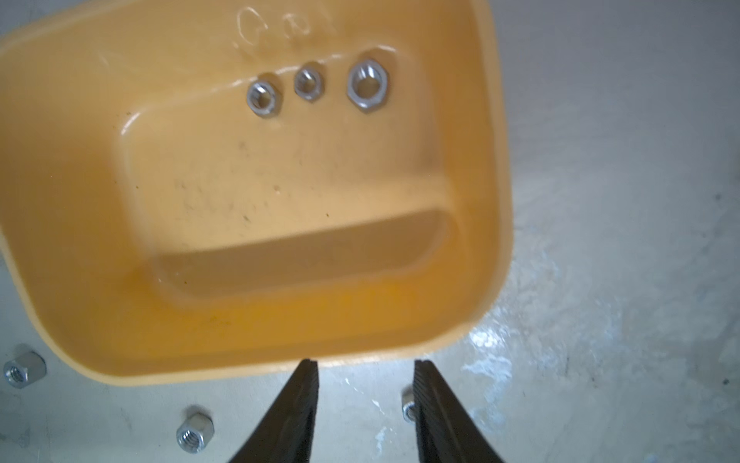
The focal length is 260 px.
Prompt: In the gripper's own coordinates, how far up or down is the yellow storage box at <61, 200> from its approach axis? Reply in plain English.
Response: Go 1.3 inches up.

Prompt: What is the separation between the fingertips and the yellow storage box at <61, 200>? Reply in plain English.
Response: Roughly 7.9 inches.

